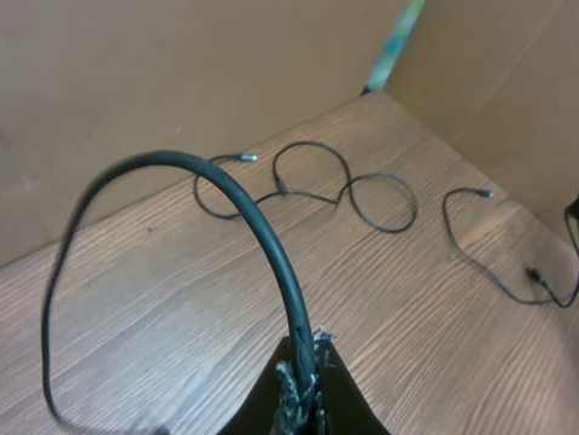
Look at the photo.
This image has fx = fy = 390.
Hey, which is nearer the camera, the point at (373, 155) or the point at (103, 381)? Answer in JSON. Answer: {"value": "point at (103, 381)"}
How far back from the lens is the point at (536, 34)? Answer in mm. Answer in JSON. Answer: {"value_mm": 643}
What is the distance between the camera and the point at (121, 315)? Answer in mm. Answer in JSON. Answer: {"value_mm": 503}
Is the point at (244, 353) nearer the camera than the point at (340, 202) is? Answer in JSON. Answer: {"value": true}
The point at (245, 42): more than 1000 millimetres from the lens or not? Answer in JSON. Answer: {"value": false}
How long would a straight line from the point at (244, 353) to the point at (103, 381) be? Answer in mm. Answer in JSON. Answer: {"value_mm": 163}
